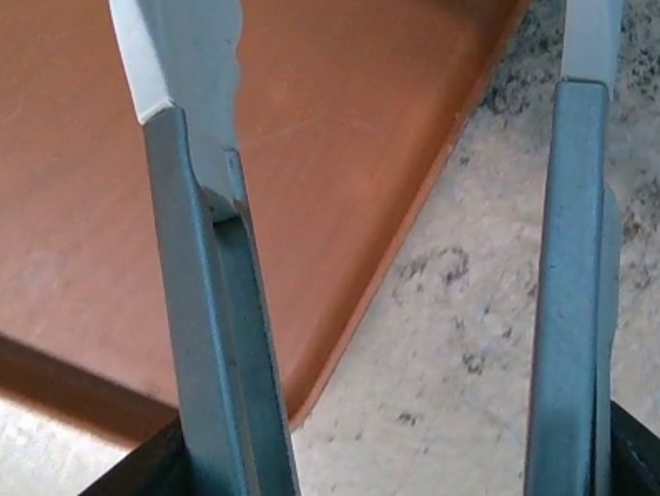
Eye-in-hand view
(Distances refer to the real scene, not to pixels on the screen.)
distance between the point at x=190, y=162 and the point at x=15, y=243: 11.3 centimeters.
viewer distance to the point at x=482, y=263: 18.7 centimeters.
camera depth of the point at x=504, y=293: 18.9 centimeters.
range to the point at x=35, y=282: 18.6 centimeters.
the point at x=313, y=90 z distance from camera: 17.2 centimeters.
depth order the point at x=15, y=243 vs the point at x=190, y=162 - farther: The point at x=15, y=243.
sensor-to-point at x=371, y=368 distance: 19.5 centimeters.
